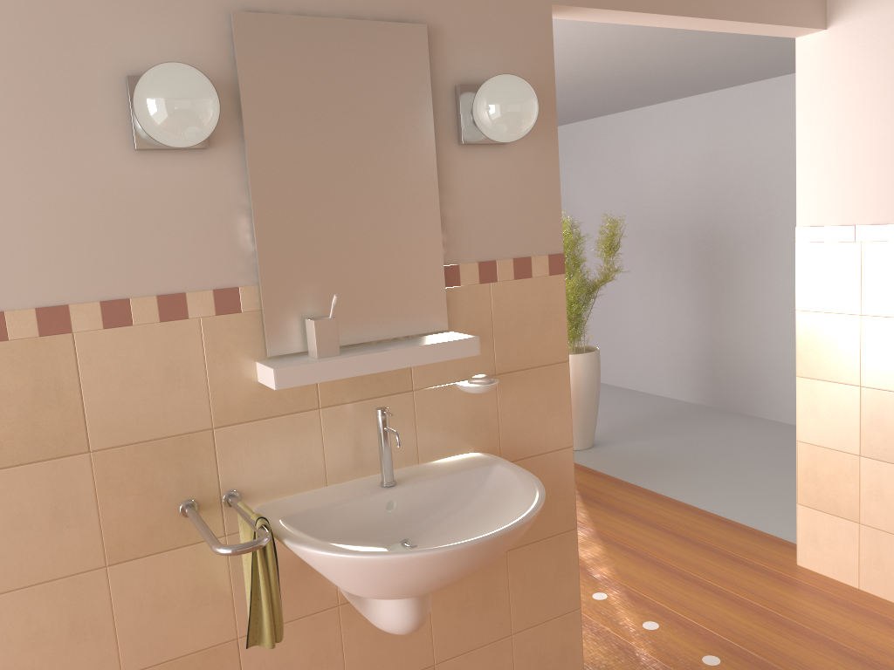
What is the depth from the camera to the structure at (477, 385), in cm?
214.5
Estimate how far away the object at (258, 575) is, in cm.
174.4
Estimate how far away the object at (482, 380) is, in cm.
214.3
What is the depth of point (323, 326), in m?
1.835
